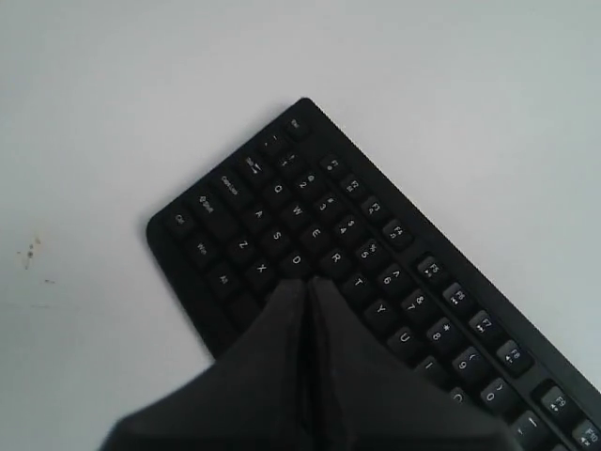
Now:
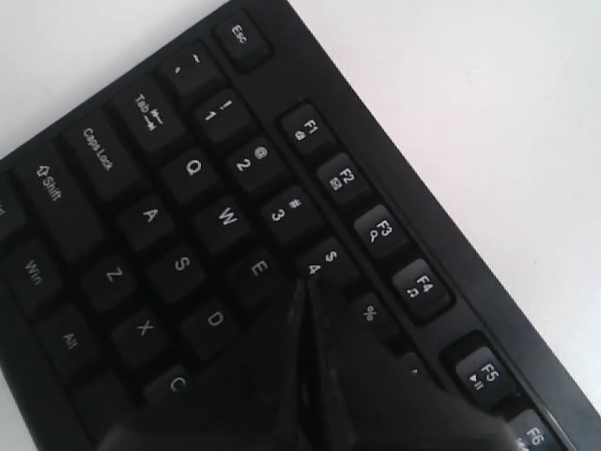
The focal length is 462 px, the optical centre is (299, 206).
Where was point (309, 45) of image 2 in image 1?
[330, 125]
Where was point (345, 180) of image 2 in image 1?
[354, 186]
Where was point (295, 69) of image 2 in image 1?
[324, 137]
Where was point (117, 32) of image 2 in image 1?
[227, 130]
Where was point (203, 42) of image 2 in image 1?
[277, 130]
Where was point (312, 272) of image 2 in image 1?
[342, 232]
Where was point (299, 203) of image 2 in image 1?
[332, 200]
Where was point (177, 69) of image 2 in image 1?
[266, 144]
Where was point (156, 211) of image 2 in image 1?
[261, 212]
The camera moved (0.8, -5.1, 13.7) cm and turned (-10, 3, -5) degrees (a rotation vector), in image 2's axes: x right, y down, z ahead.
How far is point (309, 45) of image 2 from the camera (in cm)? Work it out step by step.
In image 1: (330, 125)
Lens distortion: small
With the camera's turn undone = (330, 125) rotated by (10, -3, 5) degrees = (317, 41)
Parallax in x = 317 - 309 = 8 px, too small to triangulate
Depth ~ 15.1 cm
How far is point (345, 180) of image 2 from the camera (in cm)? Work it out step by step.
In image 1: (354, 186)
Lens distortion: small
With the camera's turn undone = (354, 186) rotated by (10, -3, 5) degrees = (336, 108)
Parallax in y = 108 - 180 = -72 px
Pixels from centre = 108 - 206 = -98 px
Depth = (focal length * move down - pixels from centre * move ahead) / parallax = (462 * (-5.1) - (-98) * 13.7) / (-72) = (-2356.2 - (-1342.6)) / (-72) = -1013.6 / (-72) = 14.1 cm
